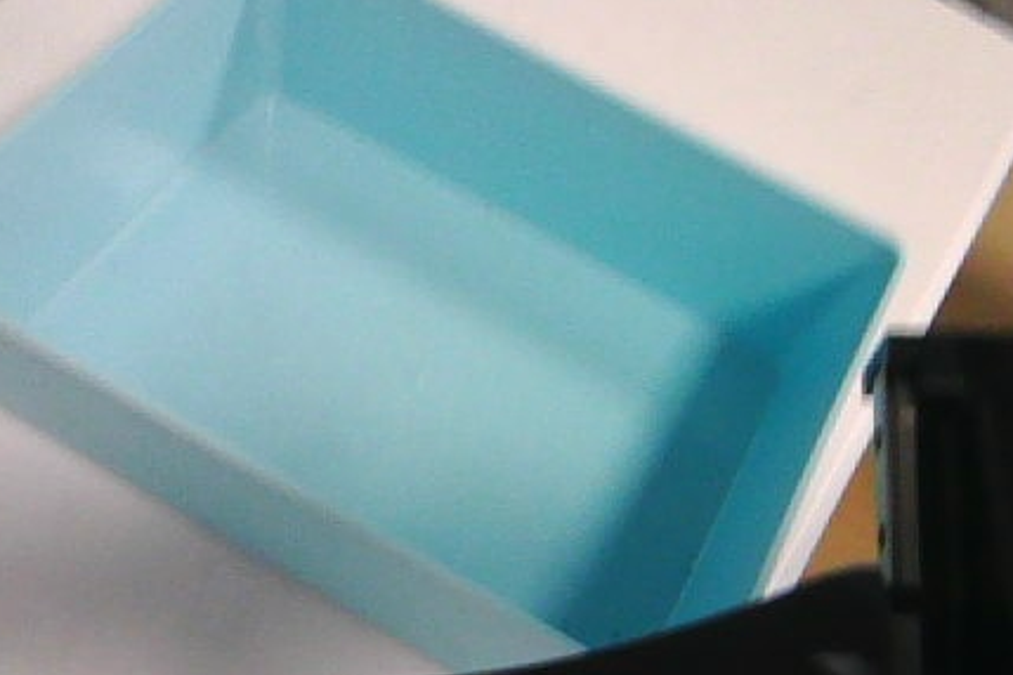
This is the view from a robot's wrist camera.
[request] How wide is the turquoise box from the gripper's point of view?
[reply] 31 cm.
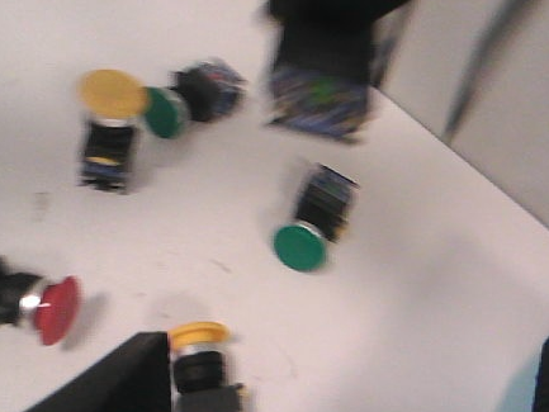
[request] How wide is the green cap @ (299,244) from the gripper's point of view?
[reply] 4 cm.
